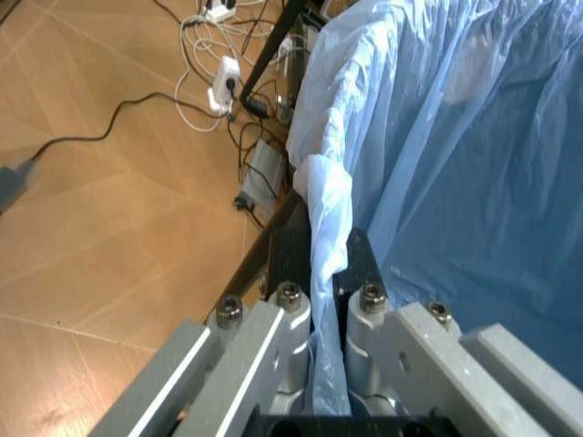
Q1. What is the depth value of the crinkly translucent light-blue plastic bag at (x=437, y=154)? Answer in inches. Answer in a sentence.
A1. The image puts the crinkly translucent light-blue plastic bag at (x=437, y=154) at a depth of 7.6 in.

Q2. How far away does the surface at (x=475, y=203) sit from the point where this was shot? Answer in inches. Answer in a sentence.
A2. Seen from the camera, the surface at (x=475, y=203) lies at a depth of 7.8 in.

Q3. What's farther from the viewpoint: the surface at (x=173, y=95) or the surface at (x=29, y=309)? Answer in a sentence.
A3. Between the surface at (x=173, y=95) and the surface at (x=29, y=309), the object deeper in the scene is the surface at (x=173, y=95).

Q4. Ranking the surface at (x=452, y=199) and the surface at (x=178, y=277) by distance from the camera, which comes out farther? Answer in a sentence.
A4. Depth comparison of the surface at (x=452, y=199) and the surface at (x=178, y=277): the farther is the surface at (x=178, y=277).

Q5. what's the real distance the surface at (x=465, y=199) to the crinkly translucent light-blue plastic bag at (x=437, y=154)
Answer in inches. Answer in a sentence.
A5. The segment joining the surface at (x=465, y=199) and the crinkly translucent light-blue plastic bag at (x=437, y=154) has a length of 1.3 in.

